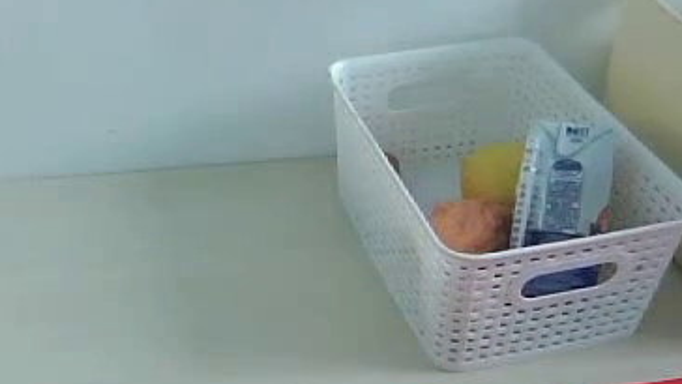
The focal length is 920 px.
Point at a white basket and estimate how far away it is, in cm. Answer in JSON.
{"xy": [424, 107], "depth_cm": 63.0}
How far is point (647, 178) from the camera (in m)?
0.509
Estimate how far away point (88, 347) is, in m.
0.523
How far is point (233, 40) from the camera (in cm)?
60.2
